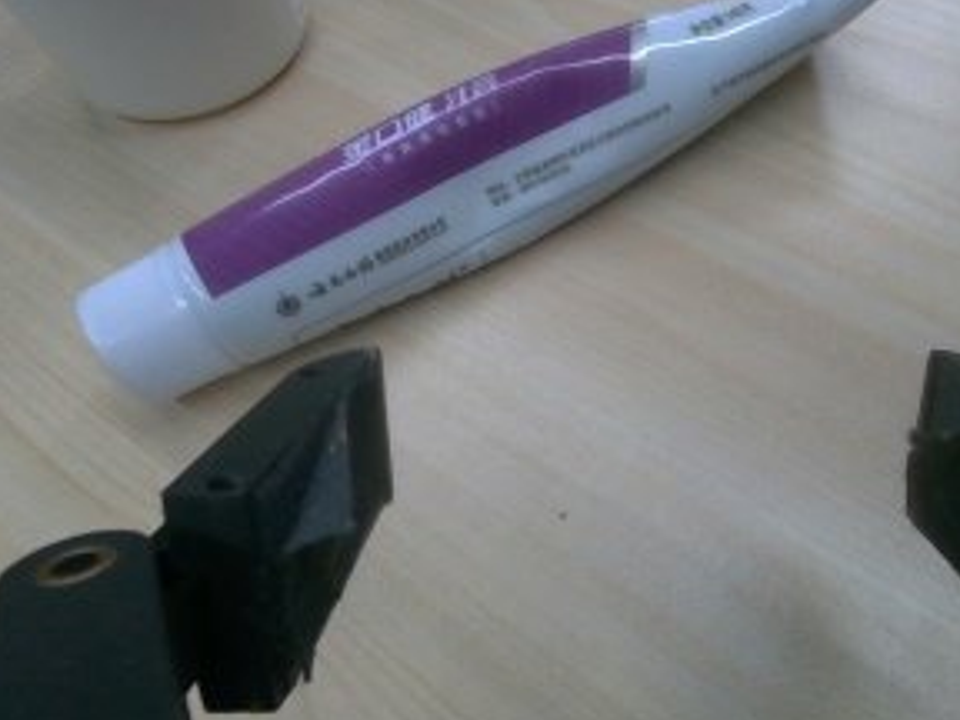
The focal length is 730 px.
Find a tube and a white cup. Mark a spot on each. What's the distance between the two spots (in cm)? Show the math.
Tube: pixel (478, 168), depth ≈ 15.6 cm
White cup: pixel (165, 18), depth ≈ 17.8 cm
Difference across the image ≈ 9.2 cm
Depth difference = 17.8 − 15.6 = 2.2 cm
Distance = √(difference across the image² + depth difference²) = √(9.2² + 2.2²) = 9.5 cm
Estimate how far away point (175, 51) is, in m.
0.186
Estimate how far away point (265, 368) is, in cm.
16.1
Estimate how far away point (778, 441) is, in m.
0.146
